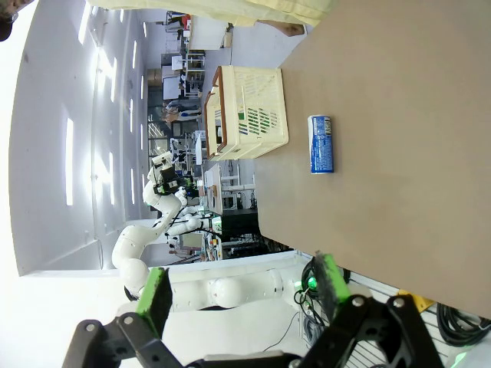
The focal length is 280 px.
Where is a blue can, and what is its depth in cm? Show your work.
Pixel: (321, 142)
Opposite edges: (319, 115), (322, 173)
Apparent span = sqrt((322 - 319)^2 + (173 - 115)^2) = 58 px
Real span: about 13.2 cm
Depth = focal length * real span / apparent span = 280 * 13.2 / 58 = 63.7 cm
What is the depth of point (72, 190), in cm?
295.4
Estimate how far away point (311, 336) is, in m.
1.02
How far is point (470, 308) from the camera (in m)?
0.27
